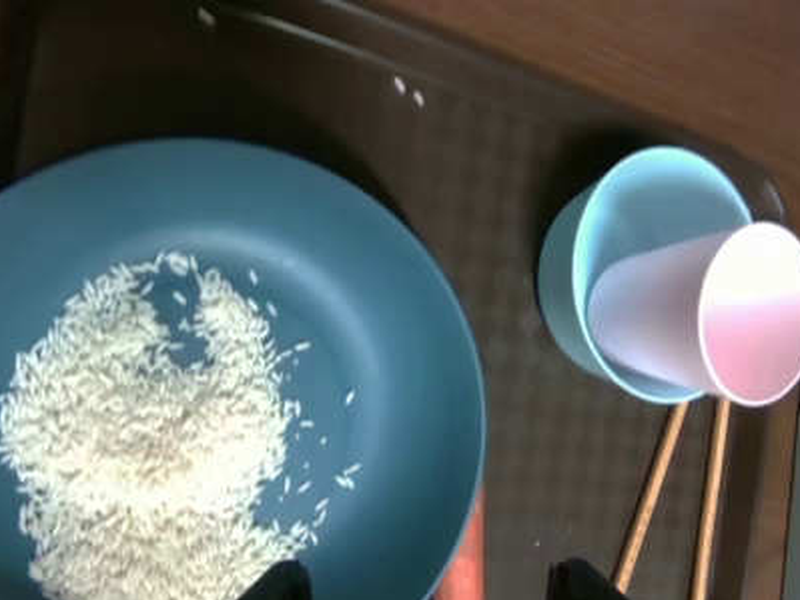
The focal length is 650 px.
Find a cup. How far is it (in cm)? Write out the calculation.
Pixel: (704, 304)
Endpoints: (687, 242), (727, 398)
Size in the image = √((727 - 687)² + (398 - 242)²) = 161 px
Physical size ≈ 6.8 cm
Distance = focal length · physical size / size in the image = 650 · 6.8 / 161 = 27.5 cm
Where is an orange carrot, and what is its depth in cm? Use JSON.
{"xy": [460, 594], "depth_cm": 27.9}
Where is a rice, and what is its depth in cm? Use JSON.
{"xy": [139, 444], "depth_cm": 24.5}
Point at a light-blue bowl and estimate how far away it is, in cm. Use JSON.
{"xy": [664, 199], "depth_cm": 32.5}
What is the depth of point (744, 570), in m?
0.381
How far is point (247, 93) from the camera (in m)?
0.265
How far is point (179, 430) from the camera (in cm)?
25.1
